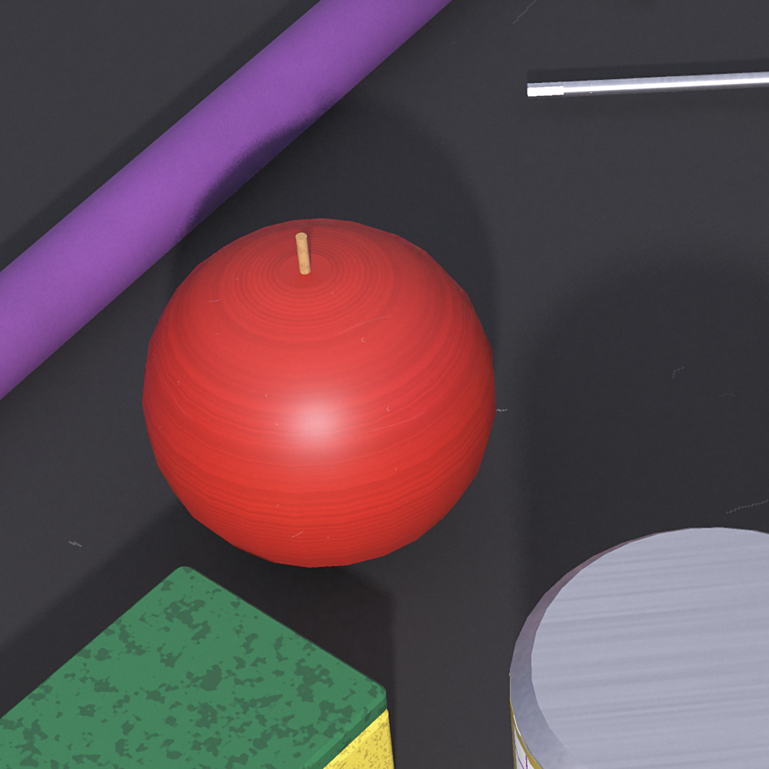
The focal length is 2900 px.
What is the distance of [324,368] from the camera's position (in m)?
0.638

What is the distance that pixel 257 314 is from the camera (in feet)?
2.117

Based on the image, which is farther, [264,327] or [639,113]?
[639,113]

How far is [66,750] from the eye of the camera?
61.0 cm

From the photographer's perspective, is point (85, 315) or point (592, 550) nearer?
point (592, 550)

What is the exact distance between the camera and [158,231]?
75.7 centimetres

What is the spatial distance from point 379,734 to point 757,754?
13.7 centimetres

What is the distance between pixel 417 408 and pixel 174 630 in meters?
0.073

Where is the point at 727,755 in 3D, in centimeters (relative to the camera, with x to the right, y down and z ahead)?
(5.9, 6.4, 50.0)

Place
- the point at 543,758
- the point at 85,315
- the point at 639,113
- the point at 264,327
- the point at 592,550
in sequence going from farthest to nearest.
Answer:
the point at 639,113 > the point at 85,315 > the point at 592,550 > the point at 264,327 > the point at 543,758

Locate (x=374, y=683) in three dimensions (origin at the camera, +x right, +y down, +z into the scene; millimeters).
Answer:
(-2, 64, 617)

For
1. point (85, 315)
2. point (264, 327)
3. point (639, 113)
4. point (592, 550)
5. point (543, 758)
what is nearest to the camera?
point (543, 758)

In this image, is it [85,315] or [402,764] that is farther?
[85,315]

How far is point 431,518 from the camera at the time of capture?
66.4 centimetres

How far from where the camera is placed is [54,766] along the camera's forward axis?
60.7cm

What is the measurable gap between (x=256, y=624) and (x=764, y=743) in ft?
0.526

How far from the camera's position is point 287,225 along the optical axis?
2.204ft

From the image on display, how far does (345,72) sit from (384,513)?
19.1 centimetres

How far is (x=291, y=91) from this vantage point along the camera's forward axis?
0.789 m

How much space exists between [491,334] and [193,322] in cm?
11.5

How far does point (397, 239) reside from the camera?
0.671 m

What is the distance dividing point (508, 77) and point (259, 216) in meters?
0.089

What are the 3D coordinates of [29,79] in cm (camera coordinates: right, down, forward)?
(-10.2, -8.8, 83.7)
